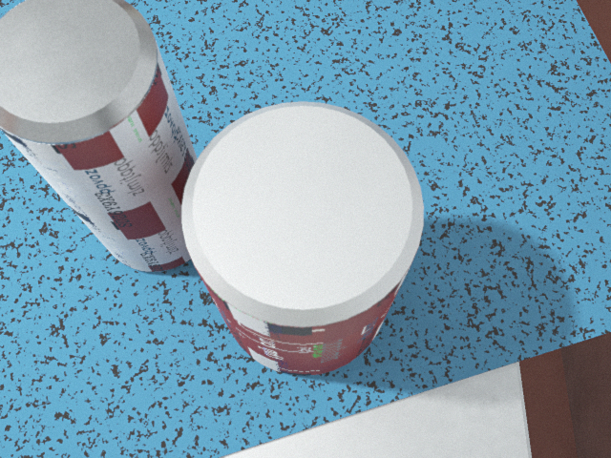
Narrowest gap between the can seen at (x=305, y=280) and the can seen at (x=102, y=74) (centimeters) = 1.4 centimetres
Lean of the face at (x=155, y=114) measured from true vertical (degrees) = 0 degrees
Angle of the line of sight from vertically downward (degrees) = 20 degrees
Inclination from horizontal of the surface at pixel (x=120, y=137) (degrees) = 90 degrees
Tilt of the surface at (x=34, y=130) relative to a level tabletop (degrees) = 45 degrees
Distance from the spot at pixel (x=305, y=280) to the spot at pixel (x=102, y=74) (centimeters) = 8.1 centimetres
